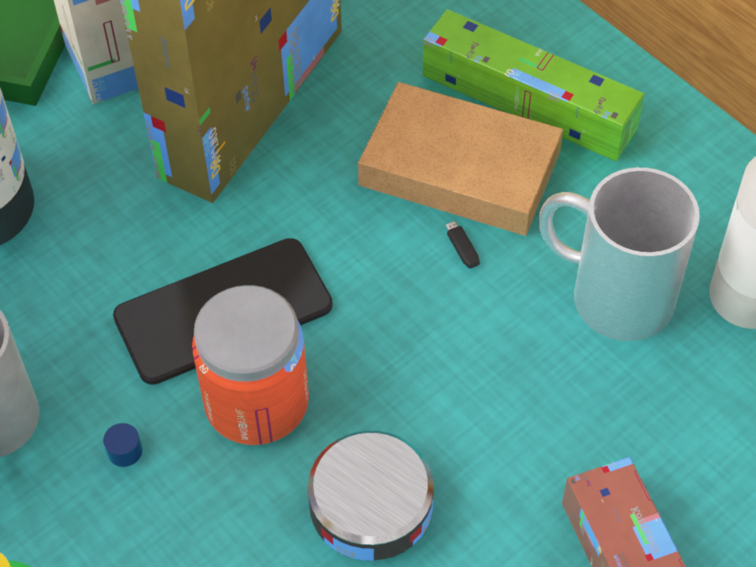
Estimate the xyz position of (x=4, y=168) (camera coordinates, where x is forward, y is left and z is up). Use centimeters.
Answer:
(115.2, 27.6, 8.4)

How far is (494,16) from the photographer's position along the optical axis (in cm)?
133.2

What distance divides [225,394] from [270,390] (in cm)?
3.1

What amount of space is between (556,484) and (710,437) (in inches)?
4.62

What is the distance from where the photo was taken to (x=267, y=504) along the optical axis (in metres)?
1.081

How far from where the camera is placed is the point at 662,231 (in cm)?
114.5

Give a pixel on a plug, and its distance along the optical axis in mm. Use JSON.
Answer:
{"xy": [462, 245], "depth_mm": 1192}

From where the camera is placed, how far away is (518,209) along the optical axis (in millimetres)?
1182

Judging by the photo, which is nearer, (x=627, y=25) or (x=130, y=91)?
(x=130, y=91)

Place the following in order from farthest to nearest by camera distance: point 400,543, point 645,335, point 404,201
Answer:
point 404,201 > point 645,335 > point 400,543

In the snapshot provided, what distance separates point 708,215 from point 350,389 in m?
0.317

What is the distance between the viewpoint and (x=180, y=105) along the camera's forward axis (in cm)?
113.6

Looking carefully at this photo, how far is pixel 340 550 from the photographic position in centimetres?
105.2

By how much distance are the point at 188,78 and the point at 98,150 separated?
0.593ft

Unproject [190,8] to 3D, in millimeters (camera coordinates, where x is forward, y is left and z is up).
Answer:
(1054, 127, 186)

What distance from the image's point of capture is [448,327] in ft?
3.805

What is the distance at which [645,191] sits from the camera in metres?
1.119

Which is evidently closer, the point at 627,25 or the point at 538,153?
the point at 538,153
